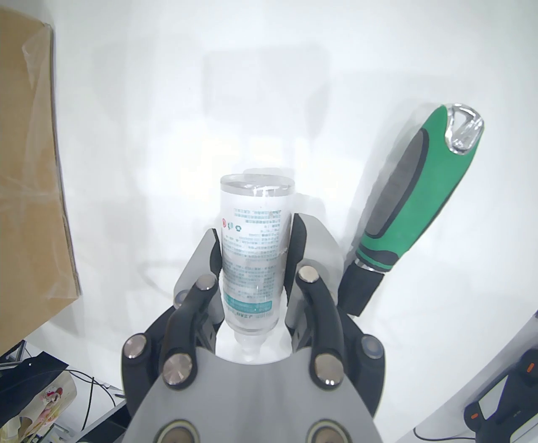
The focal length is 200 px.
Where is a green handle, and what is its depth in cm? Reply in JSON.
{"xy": [430, 168], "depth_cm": 8.5}
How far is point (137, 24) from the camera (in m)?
0.105
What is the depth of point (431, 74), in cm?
9.1
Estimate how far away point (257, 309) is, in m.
0.110
